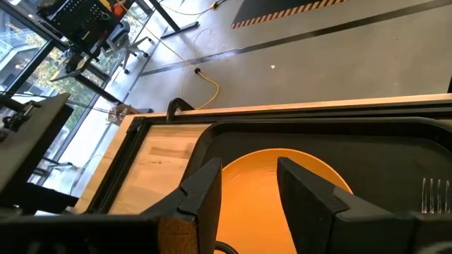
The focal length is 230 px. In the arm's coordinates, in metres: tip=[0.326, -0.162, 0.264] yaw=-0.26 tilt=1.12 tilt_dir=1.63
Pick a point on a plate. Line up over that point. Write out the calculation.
Plate: at (254, 194)
Going straight down, the gripper lands at: (357, 252)
Error right in the image ≈ -0.133 m
Error up in the image ≈ 0.103 m
Image right, in the arm's axes = (cos(yaw), sin(yaw)) = (cos(-0.26), sin(-0.26)) = (0.966, -0.257)
Image up, in the arm's axes = (-sin(yaw), cos(yaw)) = (0.257, 0.966)
Move = error right × image right + error up × image up = -0.133 × (0.966, -0.257) + 0.103 × (0.257, 0.966) = (-0.102, 0.134) m
Goal = tip + move = (0.326, -0.162) + (-0.102, 0.134) = (0.224, -0.028) m
Length of the move = √((-0.102)² + 0.134²) = 0.168 m
Lined up already (within 0.02 m)? 0.168 ≥ 0.02, so no
